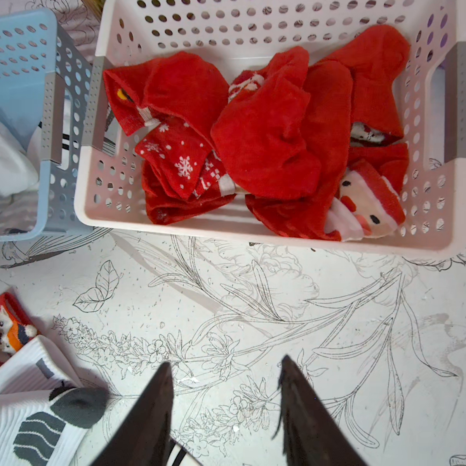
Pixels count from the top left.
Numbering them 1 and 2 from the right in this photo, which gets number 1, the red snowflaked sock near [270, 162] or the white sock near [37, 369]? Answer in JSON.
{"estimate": "the red snowflaked sock"}

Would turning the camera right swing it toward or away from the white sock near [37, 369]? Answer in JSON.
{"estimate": "away from"}

